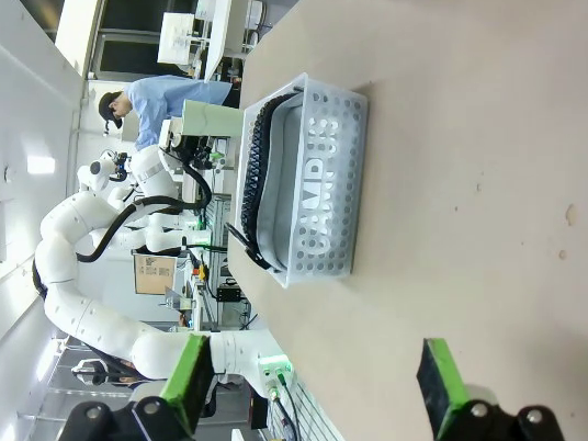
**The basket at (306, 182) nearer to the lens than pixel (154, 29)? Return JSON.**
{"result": true}

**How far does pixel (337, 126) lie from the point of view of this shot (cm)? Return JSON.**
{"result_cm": 39.0}

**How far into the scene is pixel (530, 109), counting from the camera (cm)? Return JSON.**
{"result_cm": 20.6}

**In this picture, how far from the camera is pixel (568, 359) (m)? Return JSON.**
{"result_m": 0.175}

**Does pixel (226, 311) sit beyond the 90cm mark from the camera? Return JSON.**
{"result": true}

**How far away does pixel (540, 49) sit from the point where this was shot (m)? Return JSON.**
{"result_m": 0.192}

